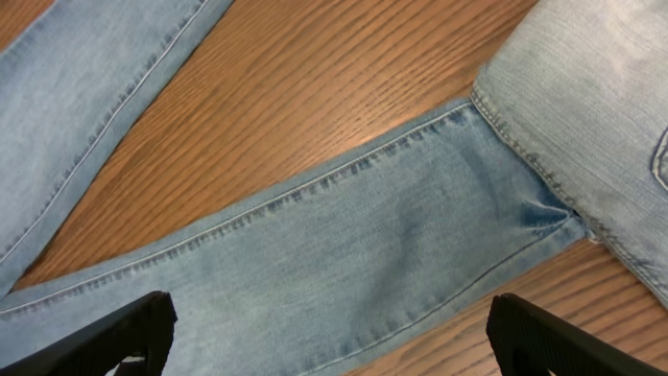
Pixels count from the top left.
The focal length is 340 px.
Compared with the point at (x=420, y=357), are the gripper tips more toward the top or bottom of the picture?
top
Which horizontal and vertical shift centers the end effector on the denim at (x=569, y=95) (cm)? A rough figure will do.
15 centimeters right and 4 centimeters up
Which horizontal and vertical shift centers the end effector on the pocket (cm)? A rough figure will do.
20 centimeters right and 0 centimeters up
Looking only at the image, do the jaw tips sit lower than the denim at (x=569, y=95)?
yes
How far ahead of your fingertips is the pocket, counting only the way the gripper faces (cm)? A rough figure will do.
~12 centimeters
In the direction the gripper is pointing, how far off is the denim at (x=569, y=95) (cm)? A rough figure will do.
~15 centimeters
